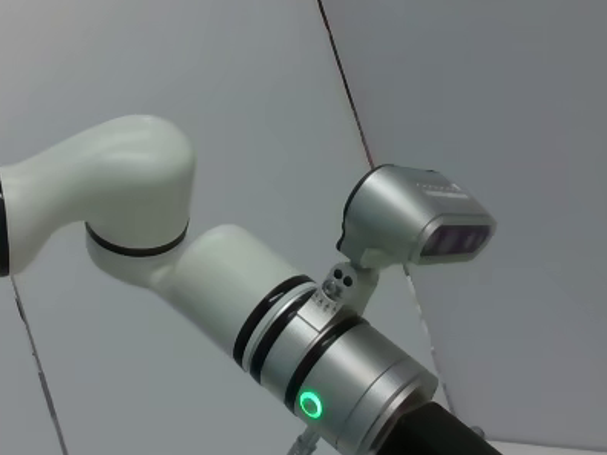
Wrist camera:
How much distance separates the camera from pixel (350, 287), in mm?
I'd estimate 499 mm.
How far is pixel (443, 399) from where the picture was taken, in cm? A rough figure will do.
The depth is 100 cm.
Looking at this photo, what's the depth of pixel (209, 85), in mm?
Close to 956 mm.
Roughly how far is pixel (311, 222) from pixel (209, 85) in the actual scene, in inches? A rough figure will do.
Straight line: 7 in.
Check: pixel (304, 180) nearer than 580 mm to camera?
no
